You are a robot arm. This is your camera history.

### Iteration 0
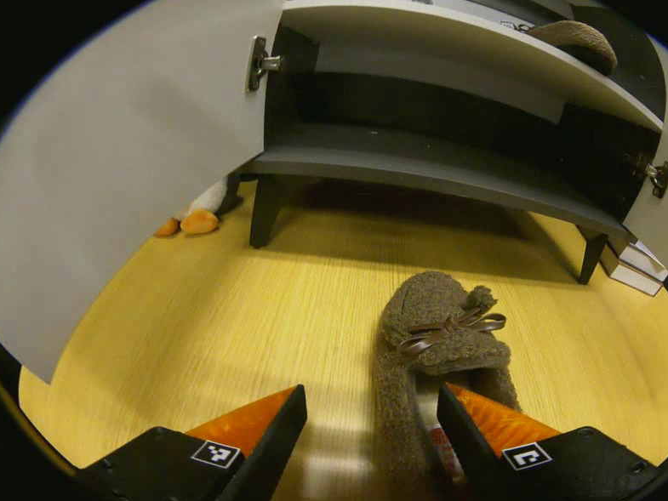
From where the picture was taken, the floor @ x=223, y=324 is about 22.5 centimetres away.
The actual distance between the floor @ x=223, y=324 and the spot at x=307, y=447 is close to 13.9 centimetres.
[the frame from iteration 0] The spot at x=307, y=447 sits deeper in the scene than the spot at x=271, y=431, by 5.1 centimetres.

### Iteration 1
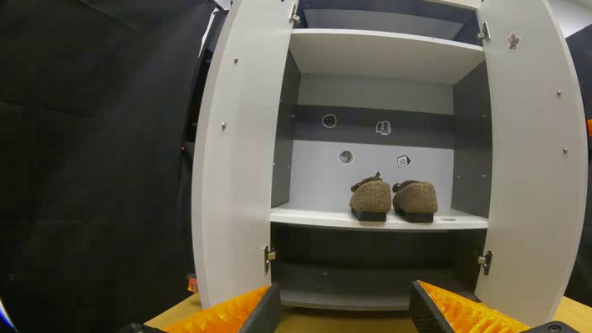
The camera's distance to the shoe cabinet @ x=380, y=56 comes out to 62.4 centimetres.
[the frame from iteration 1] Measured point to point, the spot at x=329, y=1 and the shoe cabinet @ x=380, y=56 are 23.0 centimetres apart.
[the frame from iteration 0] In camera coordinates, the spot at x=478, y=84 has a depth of 33.5 centimetres.
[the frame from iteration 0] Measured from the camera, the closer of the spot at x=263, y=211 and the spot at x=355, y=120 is the spot at x=263, y=211.
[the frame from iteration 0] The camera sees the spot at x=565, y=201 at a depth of 22.3 centimetres.
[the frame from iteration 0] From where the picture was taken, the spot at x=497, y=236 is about 34.9 centimetres away.
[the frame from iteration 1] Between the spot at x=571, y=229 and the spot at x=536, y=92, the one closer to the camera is the spot at x=571, y=229.
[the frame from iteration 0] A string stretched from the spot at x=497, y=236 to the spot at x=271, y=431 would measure 39.2 centimetres.
